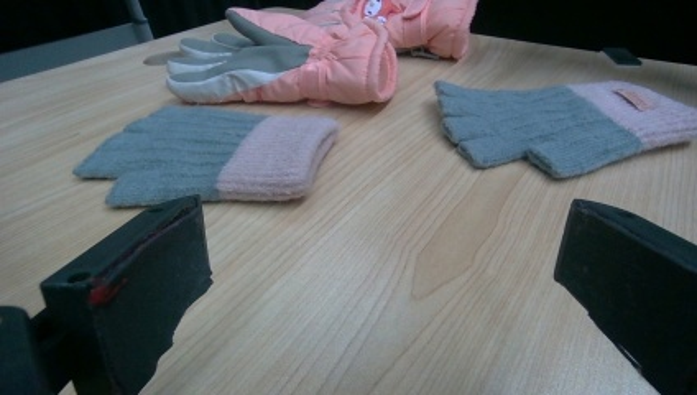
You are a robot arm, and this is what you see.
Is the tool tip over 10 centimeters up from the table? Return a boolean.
False
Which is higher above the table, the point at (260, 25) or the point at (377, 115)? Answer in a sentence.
The point at (260, 25) is higher.
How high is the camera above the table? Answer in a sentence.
The camera is at 12.8 centimeters.
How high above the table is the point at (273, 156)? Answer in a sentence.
Its height is 1.6 centimeters.
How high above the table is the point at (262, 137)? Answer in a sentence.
Its height is 1.6 centimeters.
